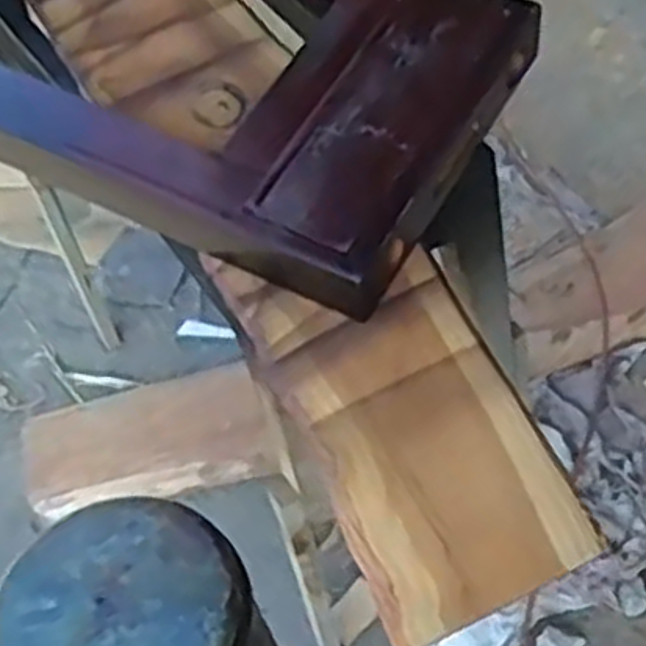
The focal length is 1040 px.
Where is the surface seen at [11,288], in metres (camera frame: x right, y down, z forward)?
(-0.512, -0.054, 1.760)

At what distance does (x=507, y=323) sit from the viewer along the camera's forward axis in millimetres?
1067

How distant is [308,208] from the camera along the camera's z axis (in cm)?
77.0

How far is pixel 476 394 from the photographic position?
73.0 centimetres

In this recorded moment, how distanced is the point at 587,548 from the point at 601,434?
856 mm

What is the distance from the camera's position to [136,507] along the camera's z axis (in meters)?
0.342

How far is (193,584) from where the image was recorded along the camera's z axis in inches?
12.59

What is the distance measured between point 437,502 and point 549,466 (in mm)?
81

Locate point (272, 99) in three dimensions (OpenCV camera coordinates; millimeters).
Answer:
(-41, -188, 903)

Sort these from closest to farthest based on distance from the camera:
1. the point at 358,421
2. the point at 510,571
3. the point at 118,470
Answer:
1. the point at 510,571
2. the point at 358,421
3. the point at 118,470

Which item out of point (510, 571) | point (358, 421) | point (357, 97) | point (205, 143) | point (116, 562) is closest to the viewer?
point (116, 562)

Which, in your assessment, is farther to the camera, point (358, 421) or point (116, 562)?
point (358, 421)

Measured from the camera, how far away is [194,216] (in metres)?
0.788

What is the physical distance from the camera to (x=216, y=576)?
0.321 m

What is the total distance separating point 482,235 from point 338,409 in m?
0.263

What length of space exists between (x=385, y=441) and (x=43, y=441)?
3.095 feet

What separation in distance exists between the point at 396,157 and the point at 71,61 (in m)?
0.337

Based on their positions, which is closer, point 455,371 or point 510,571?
point 510,571

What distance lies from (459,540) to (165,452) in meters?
0.984

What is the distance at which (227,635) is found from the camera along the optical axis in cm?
31.0

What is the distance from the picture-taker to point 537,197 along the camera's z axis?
1718mm

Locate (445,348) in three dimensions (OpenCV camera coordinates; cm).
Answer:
(8.9, 1.8, 74.9)

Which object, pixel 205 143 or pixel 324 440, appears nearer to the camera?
pixel 324 440
